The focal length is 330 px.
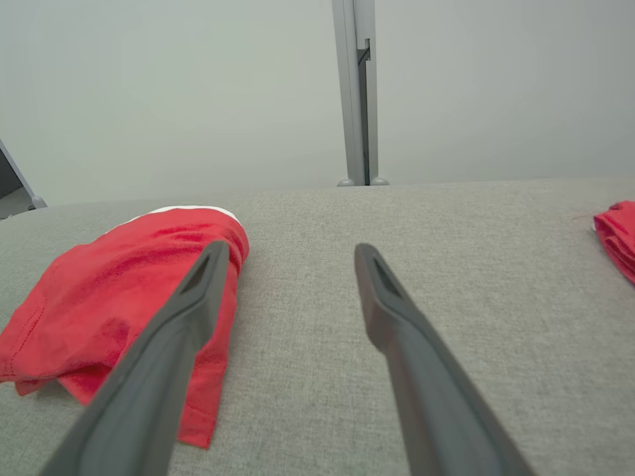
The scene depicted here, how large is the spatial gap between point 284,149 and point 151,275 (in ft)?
1.800

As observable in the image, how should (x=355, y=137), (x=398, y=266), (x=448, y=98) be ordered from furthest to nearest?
1. (x=355, y=137)
2. (x=448, y=98)
3. (x=398, y=266)

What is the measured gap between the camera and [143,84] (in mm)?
665

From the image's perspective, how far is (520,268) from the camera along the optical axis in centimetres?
23.9

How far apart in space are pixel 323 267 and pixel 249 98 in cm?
51.4

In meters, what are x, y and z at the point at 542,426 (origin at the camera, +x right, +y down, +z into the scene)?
(0.103, 0.087, 0.152)

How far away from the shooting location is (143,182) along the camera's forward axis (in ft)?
2.666

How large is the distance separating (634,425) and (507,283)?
9.8 centimetres

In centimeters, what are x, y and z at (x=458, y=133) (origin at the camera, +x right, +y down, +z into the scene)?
(26.1, -19.5, 61.1)

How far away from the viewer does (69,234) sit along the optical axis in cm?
39.4

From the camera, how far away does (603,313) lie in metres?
0.199

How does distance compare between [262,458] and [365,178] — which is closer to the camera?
[262,458]

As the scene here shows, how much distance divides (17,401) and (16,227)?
0.399 m

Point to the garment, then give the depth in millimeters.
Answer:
(124,298), 179 millimeters

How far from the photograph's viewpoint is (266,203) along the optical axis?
0.388m

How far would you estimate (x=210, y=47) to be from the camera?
0.603m

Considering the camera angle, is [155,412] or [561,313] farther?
[561,313]

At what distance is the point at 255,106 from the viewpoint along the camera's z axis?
2.145ft
